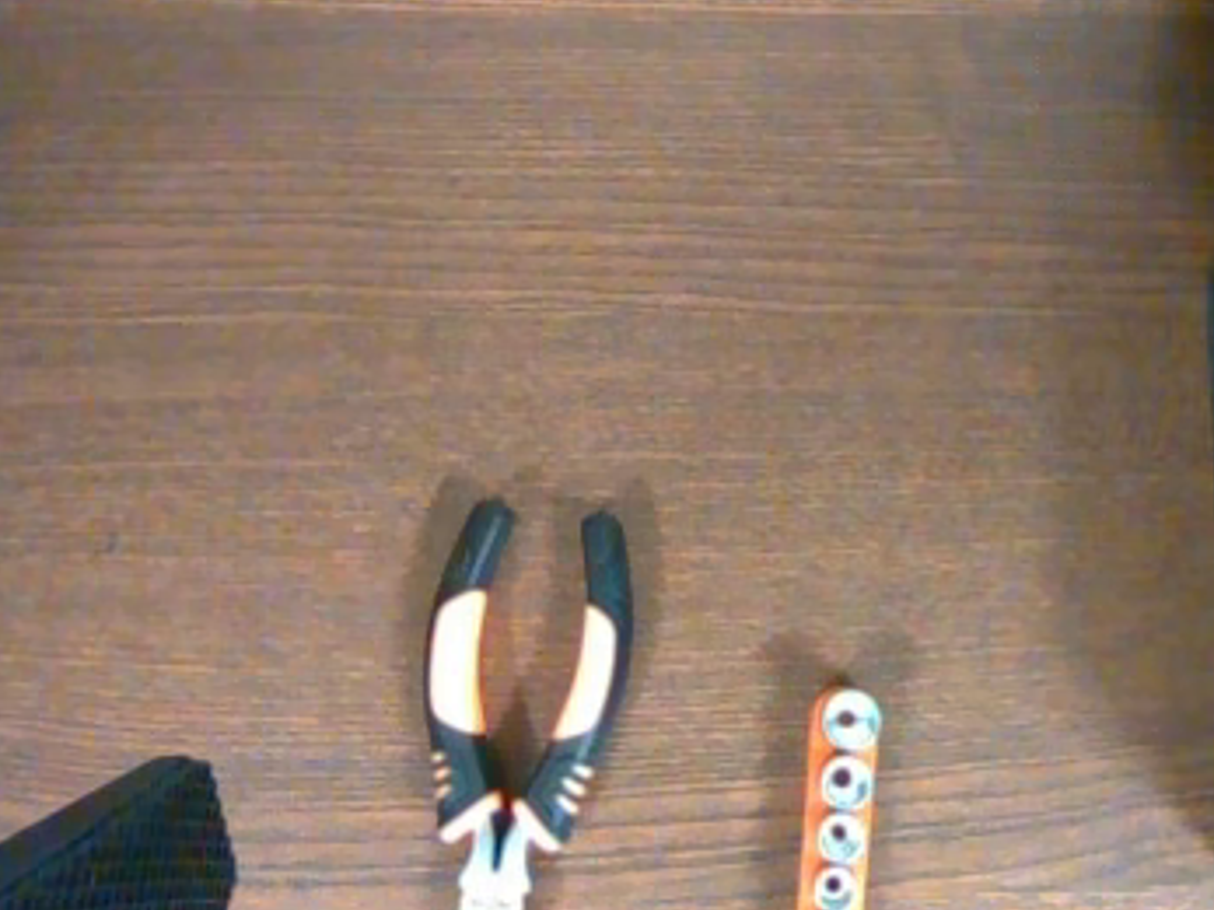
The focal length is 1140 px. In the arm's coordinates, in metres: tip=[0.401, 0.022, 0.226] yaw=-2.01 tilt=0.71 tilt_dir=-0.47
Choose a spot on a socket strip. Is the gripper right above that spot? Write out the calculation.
Socket strip: pixel (848, 719)
Where the gripper would land: (741, 734)
Error right in the image ≈ 0.029 m
Error up in the image ≈ 0.005 m
Image right, in the arm's axes = (cos(yaw), sin(yaw)) = (cos(-2.01), sin(-2.01)) = (-0.425, -0.905)
Image up, in the arm's axes = (-sin(yaw), cos(yaw)) = (0.905, -0.425)
Move = error right * image right + error up * image up = 0.029 * (-0.425, -0.905) + 0.005 * (0.905, -0.425) = (-0.008, -0.028) m
New position = tip + move = (0.401, 0.022) + (-0.008, -0.028) = (0.393, -0.006) m
Distance to move = sqrt((-0.008)^2 + (-0.028)^2) = 0.029 m
Lined up (within 0.02 m)? 0.029 >= 0.02, so no
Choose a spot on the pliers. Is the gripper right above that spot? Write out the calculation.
Pliers: pixel (512, 824)
Where the gripper would land: (741, 734)
Error right in the image ≈ -0.061 m
Error up in the image ≈ -0.023 m
Image right, in the arm's axes = (cos(yaw), sin(yaw)) = (cos(-2.01), sin(-2.01)) = (-0.425, -0.905)
Image up, in the arm's axes = (-sin(yaw), cos(yaw)) = (0.905, -0.425)
Move = error right * image right + error up * image up = -0.061 * (-0.425, -0.905) + (-0.023) * (0.905, -0.425) = (0.005, 0.065) m
New position = tip + move = (0.401, 0.022) + (0.005, 0.065) = (0.406, 0.087) m
Distance to move = sqrt(0.005^2 + 0.065^2) = 0.065 m
Lined up (within 0.02 m)? 0.065 >= 0.02, so no
